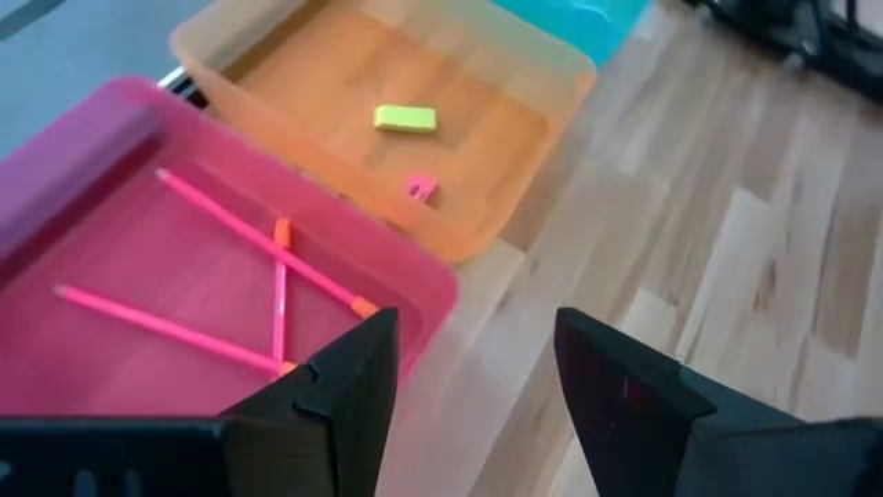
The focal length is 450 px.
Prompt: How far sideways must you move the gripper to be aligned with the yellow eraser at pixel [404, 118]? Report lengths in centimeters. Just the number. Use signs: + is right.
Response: -4.4

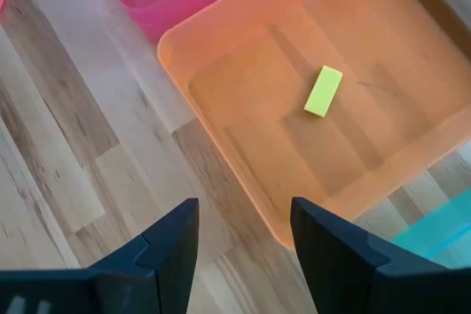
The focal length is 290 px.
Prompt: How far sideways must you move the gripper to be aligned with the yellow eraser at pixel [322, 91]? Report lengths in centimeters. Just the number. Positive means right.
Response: 8.1

